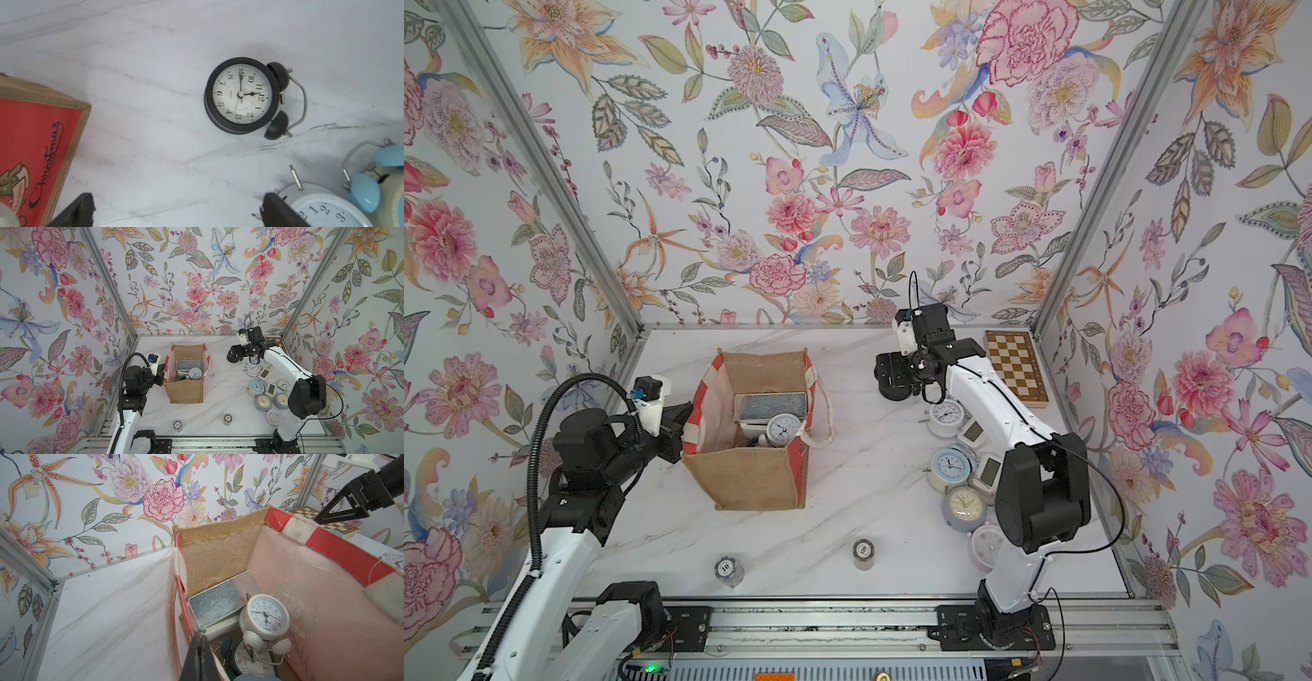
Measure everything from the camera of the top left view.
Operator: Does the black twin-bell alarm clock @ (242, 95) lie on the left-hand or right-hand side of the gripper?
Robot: right
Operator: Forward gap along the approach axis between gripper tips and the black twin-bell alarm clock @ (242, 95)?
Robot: approximately 13.8 centimeters
